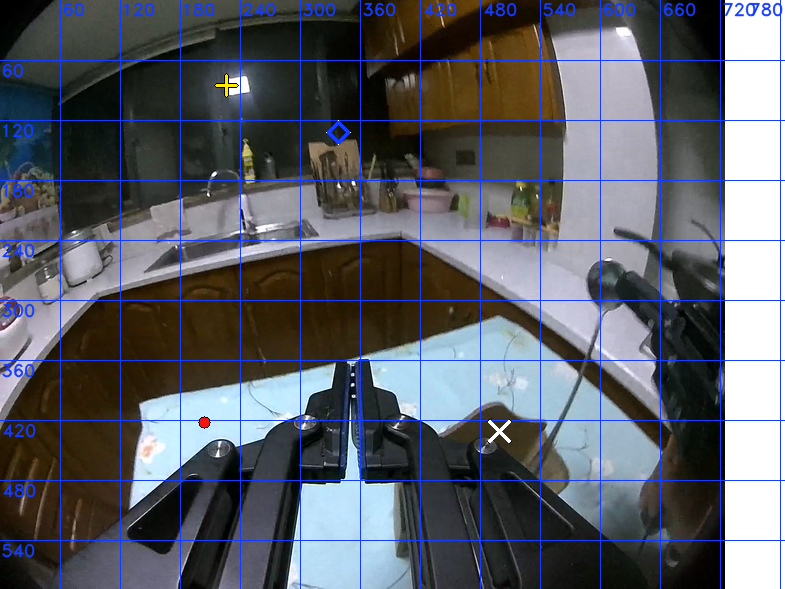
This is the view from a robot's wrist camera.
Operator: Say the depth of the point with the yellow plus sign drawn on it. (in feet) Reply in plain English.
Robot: 4.1 feet.
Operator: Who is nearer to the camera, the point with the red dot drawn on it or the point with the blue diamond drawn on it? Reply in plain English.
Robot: The point with the red dot drawn on it is closer to the camera.
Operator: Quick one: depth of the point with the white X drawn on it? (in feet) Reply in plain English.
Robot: Around 0.6 feet.
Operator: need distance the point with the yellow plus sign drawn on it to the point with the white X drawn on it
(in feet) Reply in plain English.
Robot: They're about 6.5 feet apart.
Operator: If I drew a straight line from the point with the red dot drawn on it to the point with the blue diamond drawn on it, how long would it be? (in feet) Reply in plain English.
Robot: 5.6 feet
